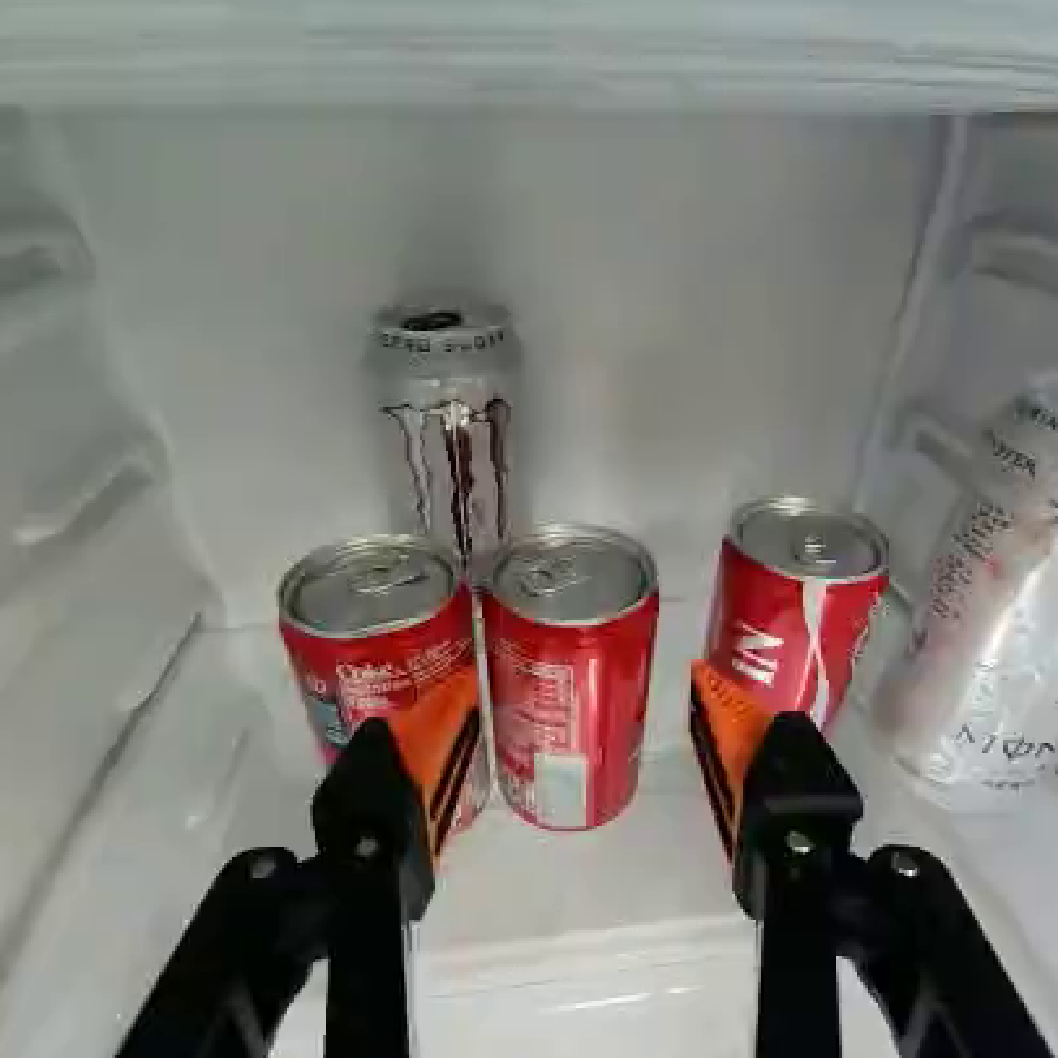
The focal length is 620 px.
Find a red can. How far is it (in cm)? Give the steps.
Location: (801, 566)
Edges: (716, 579), (866, 631)
Span in the image = √((866 − 716)² + (631 − 579)²) = 159 px
Physical span ≈ 5.3 cm
Distance = focal length × physical span / span in the image = 620 × 5.3 / 159 = 20.7 cm
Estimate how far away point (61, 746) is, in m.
0.22
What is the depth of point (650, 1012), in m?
0.34
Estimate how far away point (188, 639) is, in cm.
30.9
